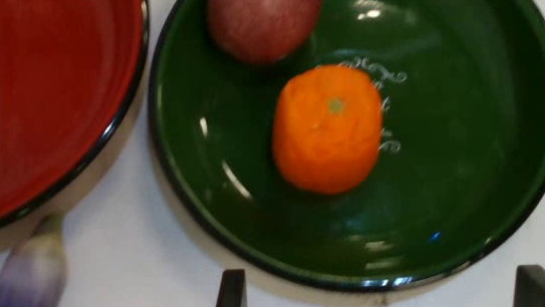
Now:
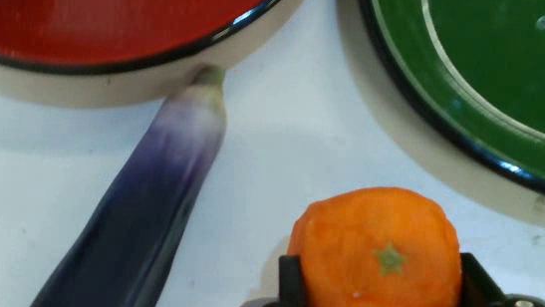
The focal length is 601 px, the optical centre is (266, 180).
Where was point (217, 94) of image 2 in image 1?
[55, 240]
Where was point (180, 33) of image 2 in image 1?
[19, 191]
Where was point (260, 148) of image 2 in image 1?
[100, 280]
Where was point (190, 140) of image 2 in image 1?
[31, 289]
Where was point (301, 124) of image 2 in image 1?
[133, 253]
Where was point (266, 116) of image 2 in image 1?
[102, 251]
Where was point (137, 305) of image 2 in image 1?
out of view
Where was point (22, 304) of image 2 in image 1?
out of view
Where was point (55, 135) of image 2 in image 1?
out of view
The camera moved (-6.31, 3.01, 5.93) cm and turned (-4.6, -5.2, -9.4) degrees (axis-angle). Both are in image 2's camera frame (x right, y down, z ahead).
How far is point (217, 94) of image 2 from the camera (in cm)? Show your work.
In image 1: (55, 240)
Lens distortion: small
Without the rotation = (55, 240) rotated by (4.6, 5.2, 9.4) degrees = (112, 161)
Shift in x = 112 - 217 = -105 px
Pixels from centre = 112 - 266 = -154 px
Depth = (focal length × move right - pixels from centre × move ahead) / shift = (601 × (-6.31) - (-154) × 5.93) / (-105) = (-3792.31 - (-913.22)) / (-105) = -2879.09 / (-105) = 27.4 cm
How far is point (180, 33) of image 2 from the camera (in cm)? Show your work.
In image 1: (19, 191)
Lens distortion: small
Without the rotation = (19, 191) rotated by (4.6, 5.2, 9.4) degrees = (85, 108)
Shift in x = 85 - 180 = -95 px
Pixels from centre = 85 - 266 = -181 px
Depth = (focal length × move right - pixels from centre × move ahead) / shift = (601 × (-6.31) - (-181) × 5.93) / (-95) = (-3792.31 - (-1073.33)) / (-95) = -2718.98 / (-95) = 28.6 cm
